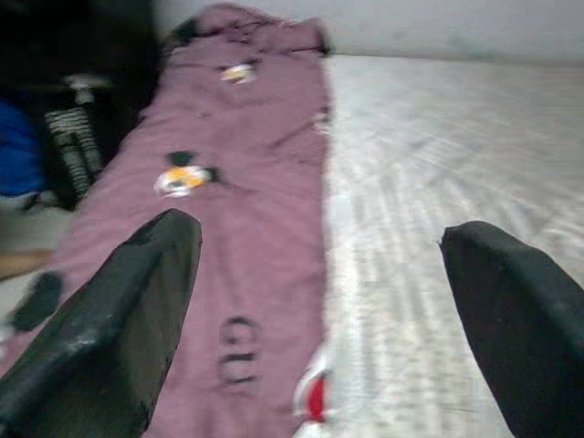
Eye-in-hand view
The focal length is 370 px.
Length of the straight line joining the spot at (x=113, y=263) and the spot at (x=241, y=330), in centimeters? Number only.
38.9
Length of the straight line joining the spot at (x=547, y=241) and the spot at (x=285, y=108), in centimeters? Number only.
58.2
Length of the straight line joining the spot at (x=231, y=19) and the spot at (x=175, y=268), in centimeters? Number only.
123.7
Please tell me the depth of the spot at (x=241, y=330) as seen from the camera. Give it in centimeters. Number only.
43.7
